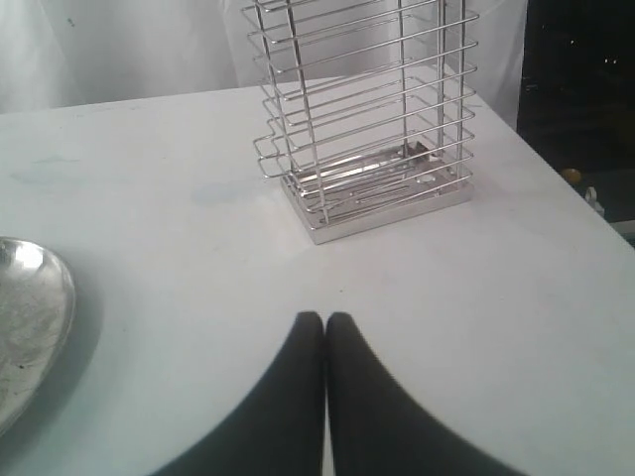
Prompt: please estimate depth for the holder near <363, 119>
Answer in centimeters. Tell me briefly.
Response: The range from the camera to the holder near <363, 119> is 63.2 cm.

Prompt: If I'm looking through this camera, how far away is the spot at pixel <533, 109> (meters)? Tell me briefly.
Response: The distance between the lens and the spot at pixel <533, 109> is 1.954 m.

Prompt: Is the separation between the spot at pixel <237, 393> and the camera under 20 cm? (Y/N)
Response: N

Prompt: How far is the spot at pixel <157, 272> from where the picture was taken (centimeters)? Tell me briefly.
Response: The spot at pixel <157, 272> sits 41.0 cm from the camera.

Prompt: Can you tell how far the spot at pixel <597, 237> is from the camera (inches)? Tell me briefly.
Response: The depth of the spot at pixel <597, 237> is 16.1 in.

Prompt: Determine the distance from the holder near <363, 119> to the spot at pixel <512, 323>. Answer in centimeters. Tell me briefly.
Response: Going straight from the holder near <363, 119> to the spot at pixel <512, 323> covers 35.9 cm.

